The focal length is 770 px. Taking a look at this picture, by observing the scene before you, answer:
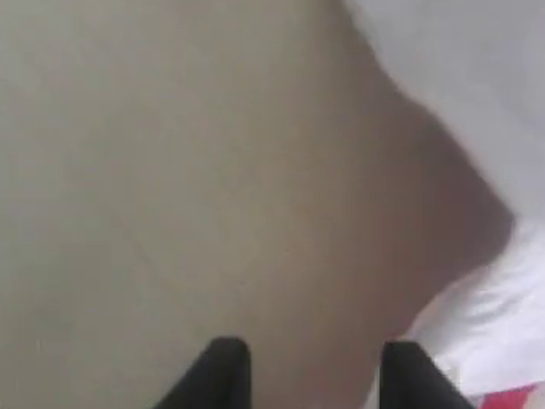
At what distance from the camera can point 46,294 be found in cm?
13.9

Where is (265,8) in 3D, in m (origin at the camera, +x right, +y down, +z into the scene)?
(-0.001, -0.039, 0.157)

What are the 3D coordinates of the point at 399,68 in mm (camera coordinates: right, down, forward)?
(25, -27, 152)

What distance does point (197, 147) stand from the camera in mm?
152

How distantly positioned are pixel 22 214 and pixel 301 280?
0.063 metres

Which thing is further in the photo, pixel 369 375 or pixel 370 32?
pixel 369 375

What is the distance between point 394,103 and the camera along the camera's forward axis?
7.14 inches

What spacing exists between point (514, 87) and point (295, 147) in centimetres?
4.7

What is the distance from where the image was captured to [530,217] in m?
0.136

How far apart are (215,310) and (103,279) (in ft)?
0.084

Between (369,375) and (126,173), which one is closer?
(126,173)

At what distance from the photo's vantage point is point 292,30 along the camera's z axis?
162 millimetres

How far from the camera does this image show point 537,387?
20.8cm

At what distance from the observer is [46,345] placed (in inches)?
5.51

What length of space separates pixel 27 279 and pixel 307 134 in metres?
0.065

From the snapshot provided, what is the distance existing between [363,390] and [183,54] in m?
0.094

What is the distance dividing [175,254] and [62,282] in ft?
0.074

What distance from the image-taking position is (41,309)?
13.9cm

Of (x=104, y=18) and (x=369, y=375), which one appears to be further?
(x=369, y=375)

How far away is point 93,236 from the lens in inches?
5.60

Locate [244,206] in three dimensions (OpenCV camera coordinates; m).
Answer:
(-0.006, 0.001, 0.160)
